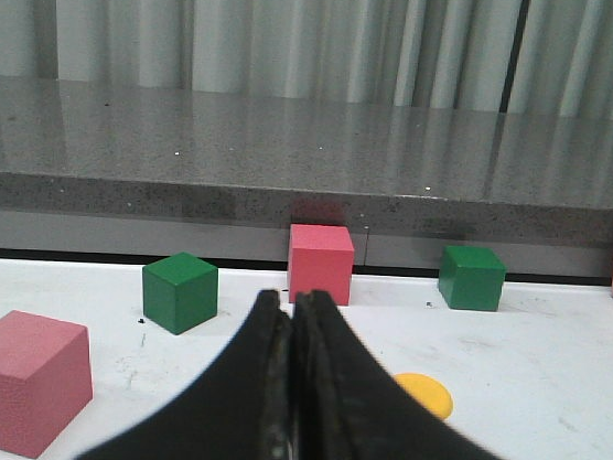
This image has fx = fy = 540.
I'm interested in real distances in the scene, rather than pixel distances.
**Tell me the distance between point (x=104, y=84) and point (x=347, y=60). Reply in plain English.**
50.9 centimeters or so.

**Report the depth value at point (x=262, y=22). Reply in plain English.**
I'd estimate 112.8 centimeters.

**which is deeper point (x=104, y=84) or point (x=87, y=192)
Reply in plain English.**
I'd go with point (x=104, y=84).

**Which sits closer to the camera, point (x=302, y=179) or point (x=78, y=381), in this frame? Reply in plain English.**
Point (x=78, y=381) is the nearer one.

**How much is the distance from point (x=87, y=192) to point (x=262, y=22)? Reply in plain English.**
71.2 centimeters or so.

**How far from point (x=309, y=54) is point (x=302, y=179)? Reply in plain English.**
About 62.2 centimeters apart.

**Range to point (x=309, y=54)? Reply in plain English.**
I'd say 113.3 centimeters.

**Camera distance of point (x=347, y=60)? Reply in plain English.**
Point (x=347, y=60) sits about 114.1 centimeters away.

